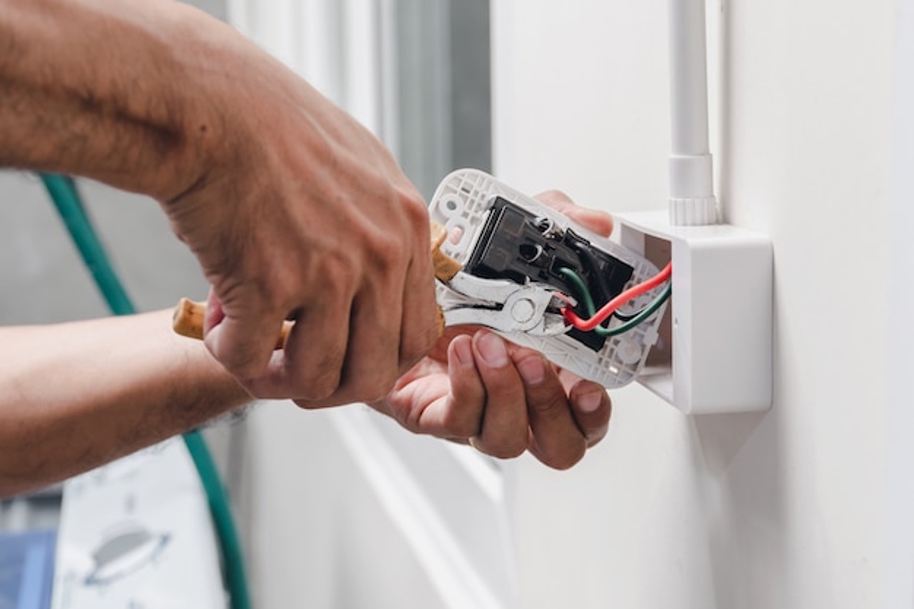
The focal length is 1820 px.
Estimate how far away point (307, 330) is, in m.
0.818
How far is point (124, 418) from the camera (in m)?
1.271
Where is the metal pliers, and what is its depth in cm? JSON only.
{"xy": [494, 300], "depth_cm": 91.9}
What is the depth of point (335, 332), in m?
0.820
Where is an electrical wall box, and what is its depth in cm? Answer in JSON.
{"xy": [708, 314], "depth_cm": 86.5}
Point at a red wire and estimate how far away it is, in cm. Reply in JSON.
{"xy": [618, 301], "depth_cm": 91.6}
